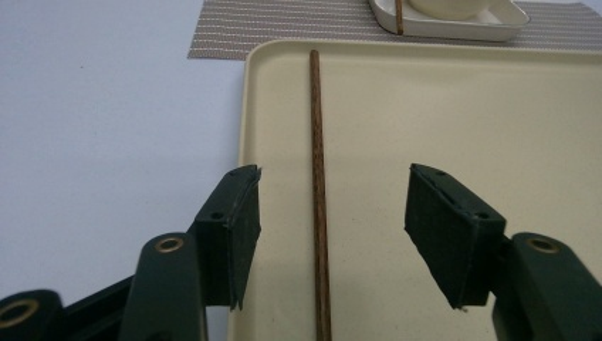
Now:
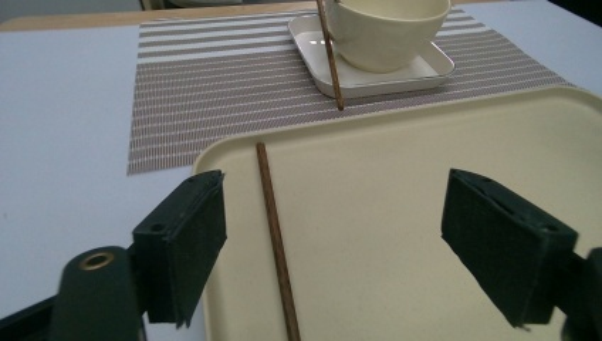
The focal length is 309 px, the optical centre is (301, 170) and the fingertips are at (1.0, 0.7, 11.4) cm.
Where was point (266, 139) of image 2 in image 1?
[320, 48]
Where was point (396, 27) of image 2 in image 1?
out of view
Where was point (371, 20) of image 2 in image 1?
out of view
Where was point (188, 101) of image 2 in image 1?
[253, 11]
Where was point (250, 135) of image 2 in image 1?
[306, 41]
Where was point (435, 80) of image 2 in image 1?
[504, 29]
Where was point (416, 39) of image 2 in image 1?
out of view
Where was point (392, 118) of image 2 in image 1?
[451, 53]
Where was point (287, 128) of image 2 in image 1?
[342, 42]
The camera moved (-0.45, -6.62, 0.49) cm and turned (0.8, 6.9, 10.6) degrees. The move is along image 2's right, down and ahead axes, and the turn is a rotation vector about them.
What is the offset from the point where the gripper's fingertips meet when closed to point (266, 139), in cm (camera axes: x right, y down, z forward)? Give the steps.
Match in image 1: (320, 48)
Lens distortion: small
With the camera's turn undone = (320, 48) rotated by (-0.8, -6.9, -10.6) degrees = (261, 54)
Parallax in y = 54 - 139 = -85 px
Pixels from centre = 54 - 170 = -116 px
Depth = (focal length · move down - pixels from centre · move ahead) / parallax = (309 · (-6.62) - (-116) · 0.49) / (-85) = (-2045.58 - (-56.84)) / (-85) = -1988.74 / (-85) = 23.4 cm
Right of the camera = (x - centre x) · depth / focal length = (266 - 301) · 23.4 / 309 = -2.7 cm
Down from the camera = (y - centre y) · depth / focal length = (139 - 170) · 23.4 / 309 = -2.3 cm
From the fingertips = (right, down, depth) - fingertips = (-2.7, -2.3, 23.4) - (1.0, 0.7, 11.4) = (-3.7, -3.0, 12.0) cm
Between the fingers? no
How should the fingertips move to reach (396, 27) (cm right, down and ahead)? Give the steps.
Match in image 1: out of view, so can't triangulate
Estimated depth ≈ 25.8 cm
Right of the camera = (x - centre x) · depth / focal length = (396 - 301) · 25.8 / 309 = 7.9 cm
Down from the camera = (y - centre y) · depth / focal length = (27 - 170) · 25.8 / 309 = -11.9 cm
From the fingertips = (right, down, depth) - fingertips = (7.9, -11.9, 25.8) - (1.0, 0.7, 11.4) = (6.9, -12.6, 14.4) cm
Between the fingers? no
